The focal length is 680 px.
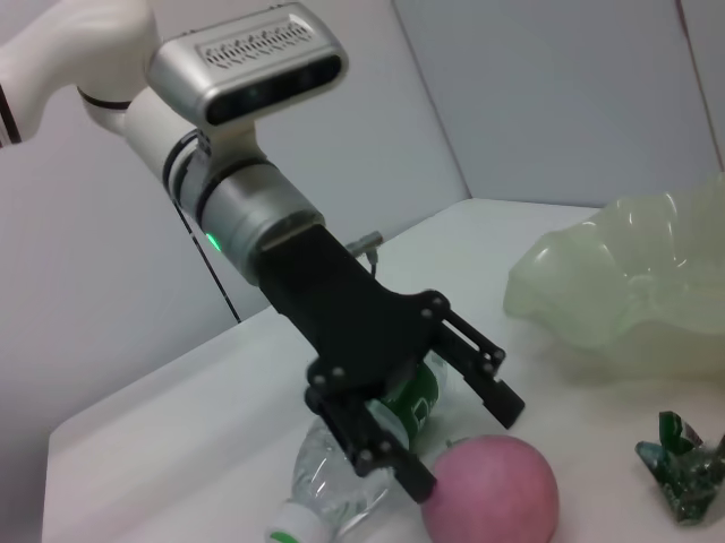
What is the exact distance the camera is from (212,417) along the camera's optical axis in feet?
2.065

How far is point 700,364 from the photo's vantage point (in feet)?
1.271

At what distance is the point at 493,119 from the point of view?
2.637ft

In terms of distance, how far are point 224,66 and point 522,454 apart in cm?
22.7

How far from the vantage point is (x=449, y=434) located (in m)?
0.455

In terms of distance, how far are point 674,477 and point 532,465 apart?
6.2 centimetres

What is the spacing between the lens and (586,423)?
40.9 cm

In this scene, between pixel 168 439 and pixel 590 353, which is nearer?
pixel 590 353

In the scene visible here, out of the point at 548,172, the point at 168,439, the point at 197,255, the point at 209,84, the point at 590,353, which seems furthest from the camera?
the point at 197,255

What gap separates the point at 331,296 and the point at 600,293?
0.859ft

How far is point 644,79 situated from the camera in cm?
58.6

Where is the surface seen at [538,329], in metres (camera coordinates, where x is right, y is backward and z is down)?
(0.131, -0.535, 0.044)

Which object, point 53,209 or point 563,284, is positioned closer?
point 563,284

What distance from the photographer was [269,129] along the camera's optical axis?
85.9 centimetres

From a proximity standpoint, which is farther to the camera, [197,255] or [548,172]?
[197,255]

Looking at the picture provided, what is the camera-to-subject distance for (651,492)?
342 mm

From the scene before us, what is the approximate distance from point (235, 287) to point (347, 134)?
24.8 centimetres

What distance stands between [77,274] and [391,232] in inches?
15.58

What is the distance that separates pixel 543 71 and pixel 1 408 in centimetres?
69.4

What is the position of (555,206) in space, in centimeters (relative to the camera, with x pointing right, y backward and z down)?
(20.8, -77.2, -7.5)

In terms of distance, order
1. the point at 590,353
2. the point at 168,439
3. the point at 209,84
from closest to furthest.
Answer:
1. the point at 209,84
2. the point at 590,353
3. the point at 168,439

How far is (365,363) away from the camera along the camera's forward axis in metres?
0.322

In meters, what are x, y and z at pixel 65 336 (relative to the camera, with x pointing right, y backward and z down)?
(-0.354, -0.804, 0.074)
